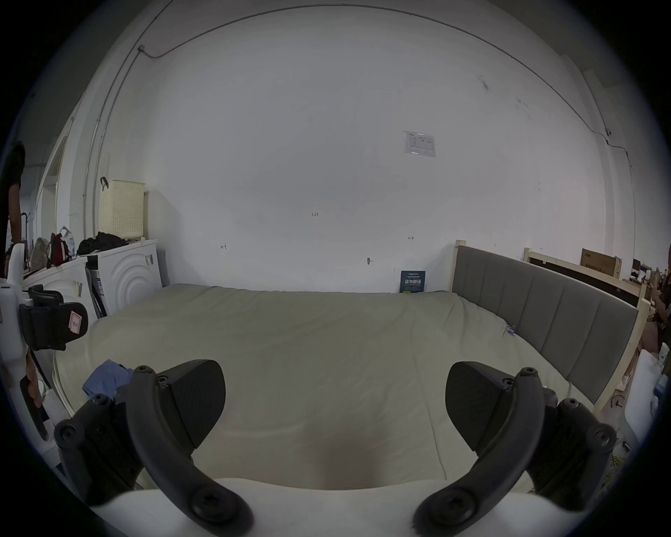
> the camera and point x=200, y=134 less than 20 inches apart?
No.
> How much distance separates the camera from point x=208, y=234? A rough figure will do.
Somewhere near 48 inches.
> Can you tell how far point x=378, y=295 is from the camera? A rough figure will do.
Maybe 45 inches.
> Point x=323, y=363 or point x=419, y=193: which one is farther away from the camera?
Farther: point x=419, y=193
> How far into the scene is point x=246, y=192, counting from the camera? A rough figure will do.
It's roughly 46 inches from the lens.
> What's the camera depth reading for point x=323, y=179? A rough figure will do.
It's roughly 45 inches from the lens.
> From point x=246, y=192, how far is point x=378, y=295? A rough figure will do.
I'd say 42 inches.
